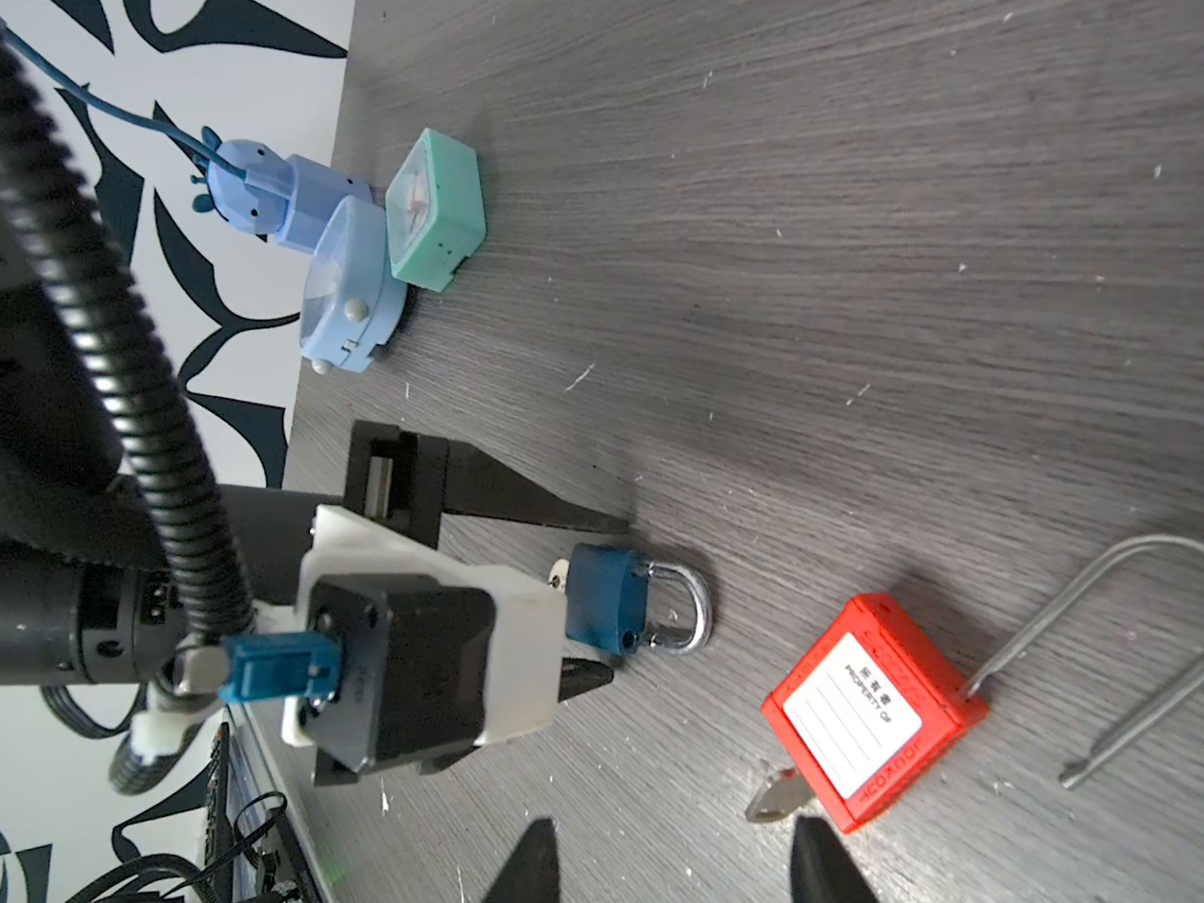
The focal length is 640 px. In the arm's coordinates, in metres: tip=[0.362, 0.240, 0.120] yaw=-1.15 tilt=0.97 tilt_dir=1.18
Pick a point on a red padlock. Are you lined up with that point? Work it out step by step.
Red padlock: pixel (873, 708)
Going straight down, the gripper lands at: (921, 756)
Error right in the picture: about -0.011 m
Error up in the picture: about 0.009 m
Picture right, in the arm's axes = (cos(yaw), sin(yaw)) = (cos(-1.15), sin(-1.15)) = (0.408, -0.913)
Picture up, in the arm's axes = (-sin(yaw), cos(yaw)) = (0.913, 0.408)
Move = error right * picture right + error up * picture up = -0.011 * (0.408, -0.913) + 0.009 * (0.913, 0.408) = (0.004, 0.014) m
Target = tip + move = (0.362, 0.240) + (0.004, 0.014) = (0.366, 0.254) m
Distance to move = sqrt(0.004^2 + 0.014^2) = 0.015 m
Lined up (within 0.02 m)? 0.015 < 0.02, so yes
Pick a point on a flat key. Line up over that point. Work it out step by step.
Flat key: pixel (779, 793)
Going straight down, the gripper lands at: (921, 756)
Error right in the picture: about -0.054 m
Error up in the picture: about -0.021 m
Picture right, in the arm's axes = (cos(yaw), sin(yaw)) = (cos(-1.15), sin(-1.15)) = (0.408, -0.913)
Picture up, in the arm's axes = (-sin(yaw), cos(yaw)) = (0.913, 0.408)
Move = error right * picture right + error up * picture up = -0.054 * (0.408, -0.913) + (-0.021) * (0.913, 0.408) = (-0.041, 0.041) m
Target = tip + move = (0.362, 0.240) + (-0.041, 0.041) = (0.321, 0.281) m
Distance to move = sqrt((-0.041)^2 + 0.041^2) = 0.058 m
Already lined up (within 0.02 m)? 0.058 >= 0.02, so no
